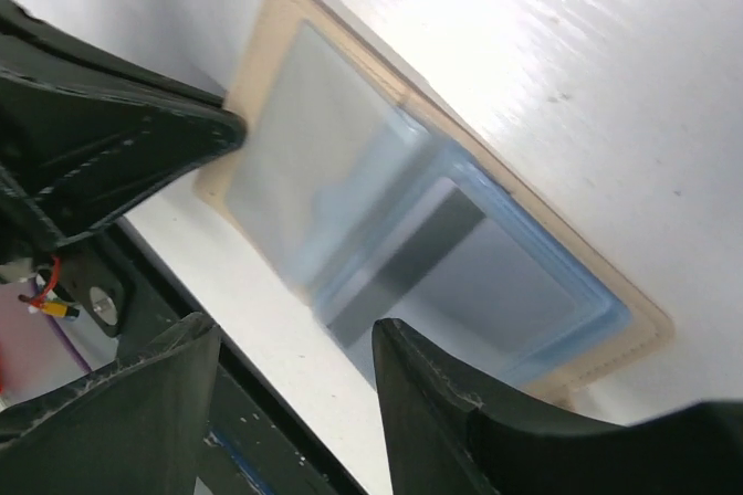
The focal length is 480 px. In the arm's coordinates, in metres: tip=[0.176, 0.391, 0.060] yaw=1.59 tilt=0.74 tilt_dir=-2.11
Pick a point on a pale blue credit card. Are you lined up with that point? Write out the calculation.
Pale blue credit card: pixel (412, 237)
Spot straight below the gripper: (370, 264)
Gap right in the image ≈ 0.015 m
Gap up in the image ≈ 0.016 m
Image right, in the arm's axes = (cos(yaw), sin(yaw)) = (cos(1.59), sin(1.59)) = (-0.019, 1.000)
Image up, in the arm's axes = (-sin(yaw), cos(yaw)) = (-1.000, -0.019)
Move = gap right * image right + gap up * image up = 0.015 * (-0.019, 1.000) + 0.016 * (-1.000, -0.019) = (-0.016, 0.015) m
New position = tip + move = (0.176, 0.391) + (-0.016, 0.015) = (0.160, 0.406) m
Distance to move = sqrt((-0.016)^2 + 0.015^2) = 0.022 m
Lined up (within 0.02 m)? 0.022 >= 0.02, so no
